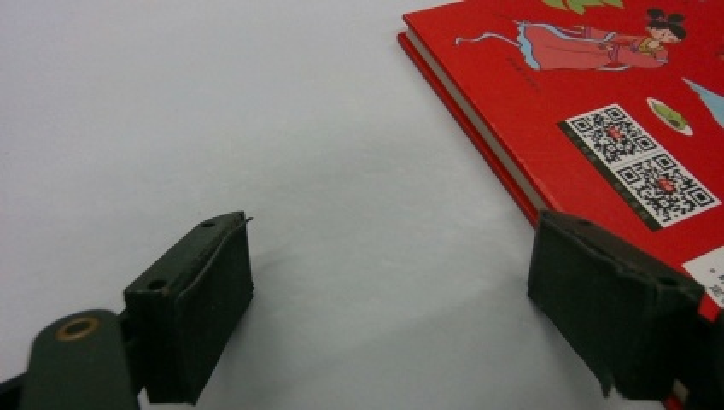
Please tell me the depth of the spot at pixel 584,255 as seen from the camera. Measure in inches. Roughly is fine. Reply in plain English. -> From the lens, the spot at pixel 584,255 is about 3 inches away.
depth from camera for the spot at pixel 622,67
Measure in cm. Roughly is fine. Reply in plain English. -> Relative to the camera, the spot at pixel 622,67 sits at a depth of 13 centimetres.
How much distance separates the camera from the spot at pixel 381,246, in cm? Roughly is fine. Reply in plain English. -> Seen from the camera, the spot at pixel 381,246 lies at a depth of 11 centimetres.
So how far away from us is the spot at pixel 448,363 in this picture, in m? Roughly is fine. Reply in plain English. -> From the viewpoint of this photo, the spot at pixel 448,363 is 0.09 metres away.
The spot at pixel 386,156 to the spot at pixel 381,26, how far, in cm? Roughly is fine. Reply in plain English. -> Going straight from the spot at pixel 386,156 to the spot at pixel 381,26 covers 7 centimetres.
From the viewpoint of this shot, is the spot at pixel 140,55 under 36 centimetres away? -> yes
